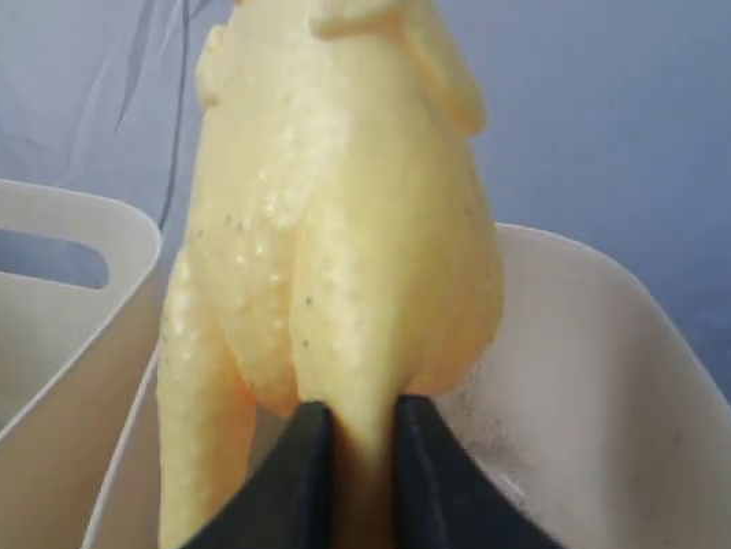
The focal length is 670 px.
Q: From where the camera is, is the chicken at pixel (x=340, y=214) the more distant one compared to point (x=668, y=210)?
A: No.
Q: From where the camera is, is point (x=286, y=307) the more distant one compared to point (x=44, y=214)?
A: No.
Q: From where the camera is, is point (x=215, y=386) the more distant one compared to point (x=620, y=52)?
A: No.
